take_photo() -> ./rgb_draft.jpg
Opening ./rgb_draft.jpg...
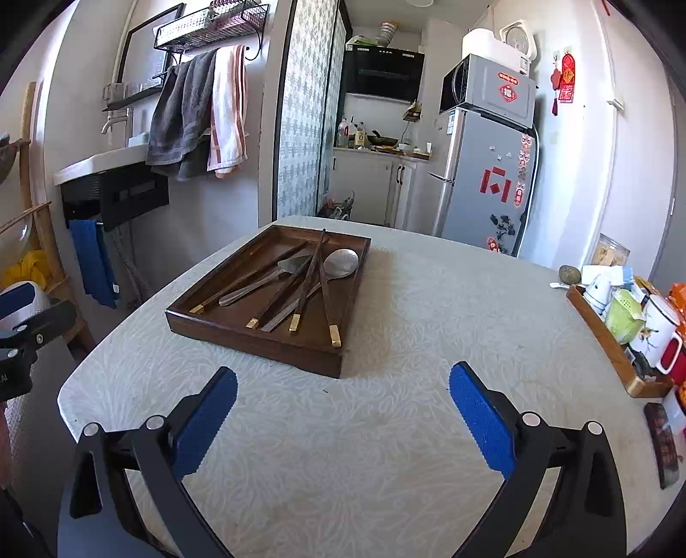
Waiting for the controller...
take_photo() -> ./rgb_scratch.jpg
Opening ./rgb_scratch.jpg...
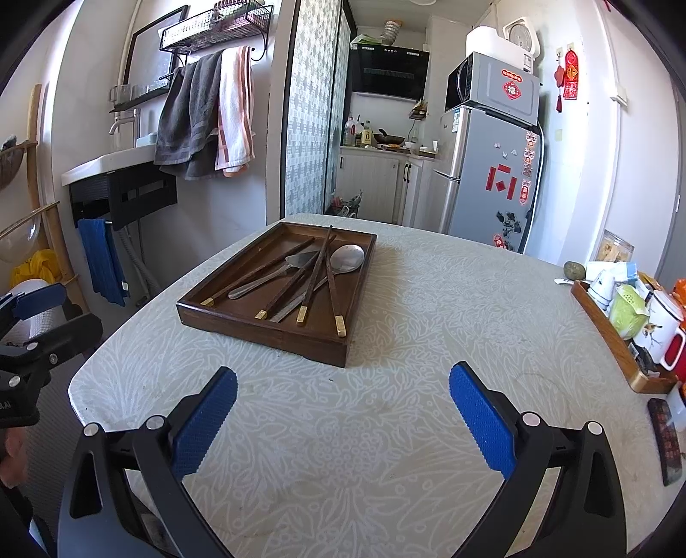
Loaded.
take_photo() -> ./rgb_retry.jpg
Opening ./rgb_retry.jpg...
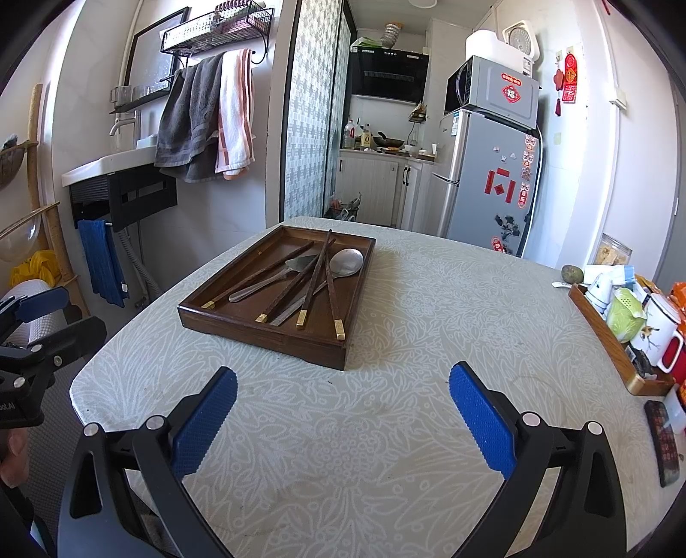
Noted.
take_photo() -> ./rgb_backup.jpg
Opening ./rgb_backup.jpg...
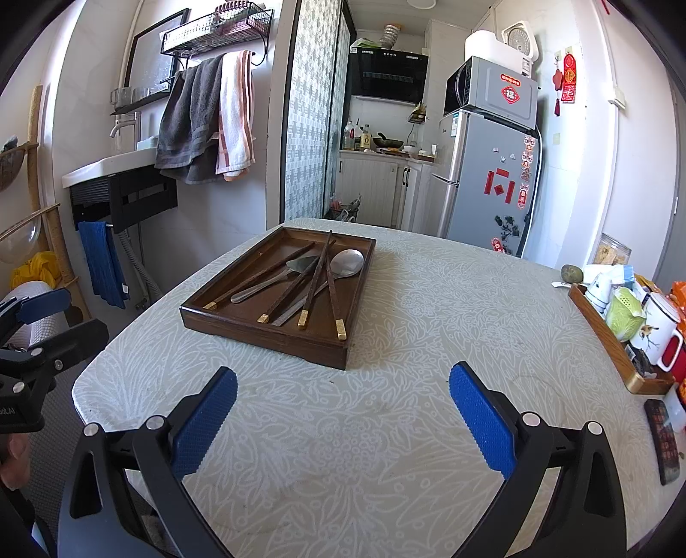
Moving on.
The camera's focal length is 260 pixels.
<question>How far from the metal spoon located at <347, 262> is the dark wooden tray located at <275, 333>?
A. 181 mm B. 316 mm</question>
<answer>A. 181 mm</answer>
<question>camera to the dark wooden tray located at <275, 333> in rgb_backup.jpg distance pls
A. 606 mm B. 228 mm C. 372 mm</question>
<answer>B. 228 mm</answer>
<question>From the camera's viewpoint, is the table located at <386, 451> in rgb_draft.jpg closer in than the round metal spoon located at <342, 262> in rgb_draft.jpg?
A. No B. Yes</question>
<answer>B. Yes</answer>
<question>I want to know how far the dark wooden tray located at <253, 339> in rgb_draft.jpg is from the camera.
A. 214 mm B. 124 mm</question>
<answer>A. 214 mm</answer>
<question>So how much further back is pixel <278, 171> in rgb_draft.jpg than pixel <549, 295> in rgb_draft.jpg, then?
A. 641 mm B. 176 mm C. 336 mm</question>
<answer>A. 641 mm</answer>
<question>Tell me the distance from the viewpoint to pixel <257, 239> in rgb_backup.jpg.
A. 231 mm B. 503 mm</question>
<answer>B. 503 mm</answer>
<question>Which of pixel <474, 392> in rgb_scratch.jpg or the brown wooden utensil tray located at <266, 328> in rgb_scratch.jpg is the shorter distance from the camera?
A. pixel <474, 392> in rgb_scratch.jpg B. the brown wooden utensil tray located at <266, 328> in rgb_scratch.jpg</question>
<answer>A. pixel <474, 392> in rgb_scratch.jpg</answer>
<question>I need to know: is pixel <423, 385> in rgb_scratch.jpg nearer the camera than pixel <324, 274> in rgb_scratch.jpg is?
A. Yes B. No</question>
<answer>A. Yes</answer>
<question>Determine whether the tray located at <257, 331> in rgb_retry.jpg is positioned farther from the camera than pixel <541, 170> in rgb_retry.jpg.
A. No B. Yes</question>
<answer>A. No</answer>
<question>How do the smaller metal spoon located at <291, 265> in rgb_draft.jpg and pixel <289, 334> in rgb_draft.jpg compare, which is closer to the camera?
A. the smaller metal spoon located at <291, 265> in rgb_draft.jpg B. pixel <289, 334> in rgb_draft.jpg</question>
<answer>B. pixel <289, 334> in rgb_draft.jpg</answer>
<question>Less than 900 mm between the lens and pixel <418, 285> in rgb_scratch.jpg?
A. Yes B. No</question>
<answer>A. Yes</answer>
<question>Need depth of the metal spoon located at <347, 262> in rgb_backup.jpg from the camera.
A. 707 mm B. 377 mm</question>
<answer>B. 377 mm</answer>
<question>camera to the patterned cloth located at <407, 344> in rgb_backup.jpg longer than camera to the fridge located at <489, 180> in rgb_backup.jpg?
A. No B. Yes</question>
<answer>A. No</answer>
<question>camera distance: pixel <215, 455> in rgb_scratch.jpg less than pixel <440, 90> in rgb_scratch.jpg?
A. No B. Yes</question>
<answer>B. Yes</answer>
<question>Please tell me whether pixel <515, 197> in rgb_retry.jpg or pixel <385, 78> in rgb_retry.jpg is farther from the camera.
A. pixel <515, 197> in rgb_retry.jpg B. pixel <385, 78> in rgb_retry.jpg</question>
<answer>B. pixel <385, 78> in rgb_retry.jpg</answer>
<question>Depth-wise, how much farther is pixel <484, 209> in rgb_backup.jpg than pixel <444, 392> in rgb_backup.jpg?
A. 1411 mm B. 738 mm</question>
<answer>B. 738 mm</answer>
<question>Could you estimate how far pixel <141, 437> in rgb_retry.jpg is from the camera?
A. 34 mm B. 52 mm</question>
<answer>B. 52 mm</answer>
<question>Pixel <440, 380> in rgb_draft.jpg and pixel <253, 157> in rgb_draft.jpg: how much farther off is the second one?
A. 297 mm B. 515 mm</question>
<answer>B. 515 mm</answer>
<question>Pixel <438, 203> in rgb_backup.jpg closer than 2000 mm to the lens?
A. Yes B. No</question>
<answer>A. Yes</answer>
